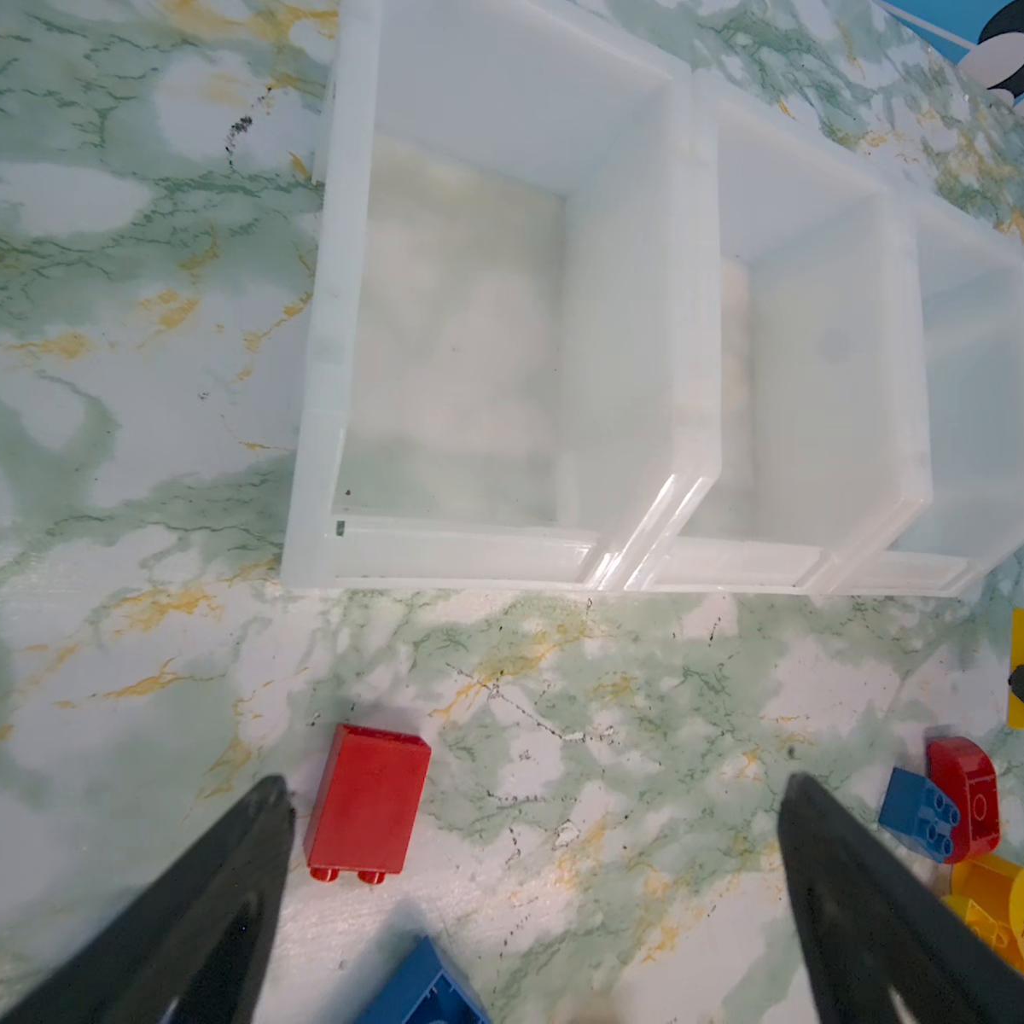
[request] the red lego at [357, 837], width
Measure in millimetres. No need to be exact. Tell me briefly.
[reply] I'd put it at 34 millimetres.
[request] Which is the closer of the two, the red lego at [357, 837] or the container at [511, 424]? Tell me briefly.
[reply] The red lego, I think.
